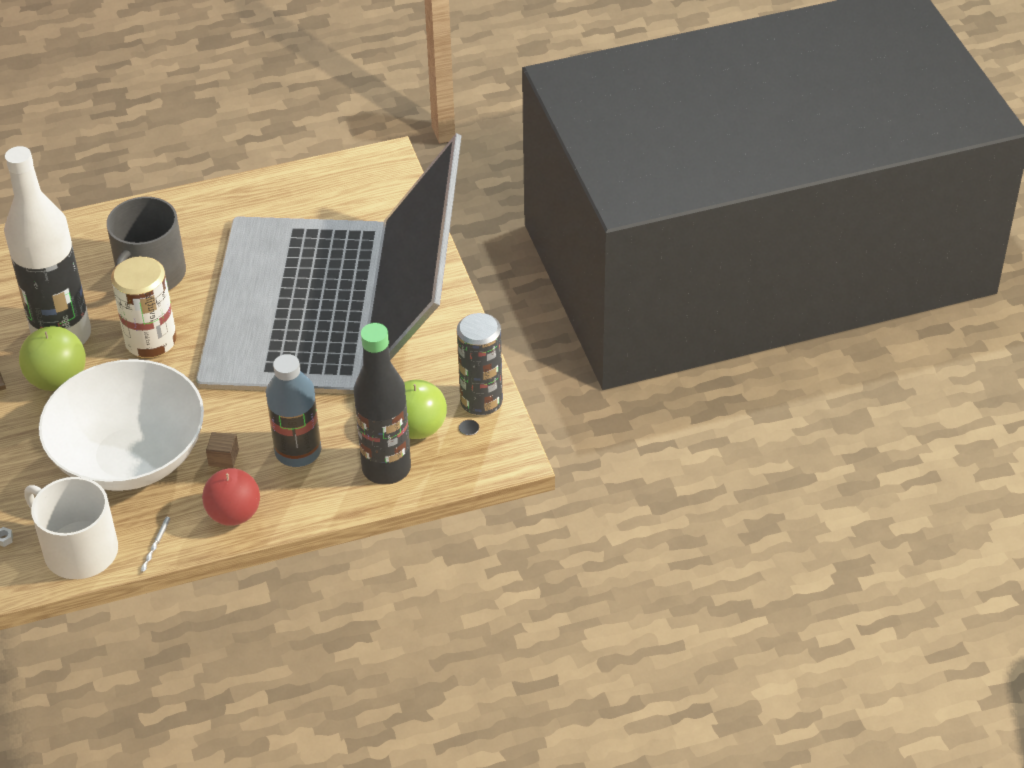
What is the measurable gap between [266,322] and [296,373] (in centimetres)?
26.1

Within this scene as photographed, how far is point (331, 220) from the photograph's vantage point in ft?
9.374

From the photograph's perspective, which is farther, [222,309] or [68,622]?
[68,622]

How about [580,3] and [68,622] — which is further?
[580,3]

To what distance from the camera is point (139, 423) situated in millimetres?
2622

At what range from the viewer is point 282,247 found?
2823mm

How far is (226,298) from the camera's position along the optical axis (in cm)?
275.9

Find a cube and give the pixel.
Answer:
[222, 450]

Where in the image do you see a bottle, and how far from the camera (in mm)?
[381, 411], 2460 mm

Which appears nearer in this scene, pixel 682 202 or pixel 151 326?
pixel 151 326

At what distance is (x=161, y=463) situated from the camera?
8.456ft

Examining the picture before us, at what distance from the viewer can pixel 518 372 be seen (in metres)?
3.850

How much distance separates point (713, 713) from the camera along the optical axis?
3344 millimetres

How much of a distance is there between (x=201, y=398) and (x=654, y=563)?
1.190 metres

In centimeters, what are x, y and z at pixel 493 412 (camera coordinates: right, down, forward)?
(-2.3, 3.5, 262.7)

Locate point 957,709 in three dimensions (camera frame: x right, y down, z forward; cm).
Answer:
(69.9, 51.1, 334.2)

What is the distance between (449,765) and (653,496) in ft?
2.079

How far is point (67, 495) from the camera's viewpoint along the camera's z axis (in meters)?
2.482

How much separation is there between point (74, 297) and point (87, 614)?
38.31 inches
